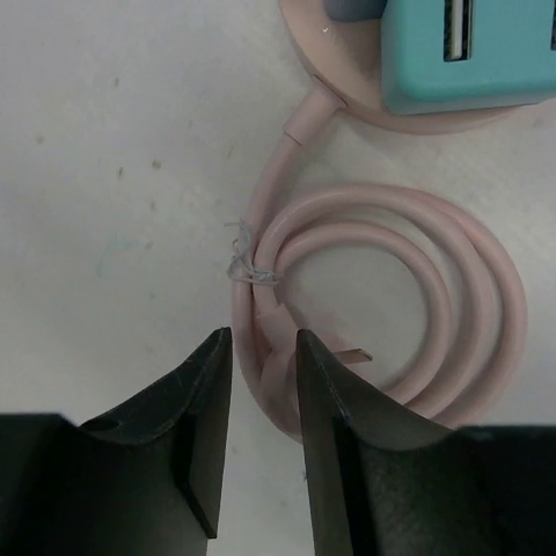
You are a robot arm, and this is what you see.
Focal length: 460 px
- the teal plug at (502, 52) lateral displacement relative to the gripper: right: 45 mm
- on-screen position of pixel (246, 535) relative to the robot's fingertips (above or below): below
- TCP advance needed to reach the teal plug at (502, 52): 5 mm
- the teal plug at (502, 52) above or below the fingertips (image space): above
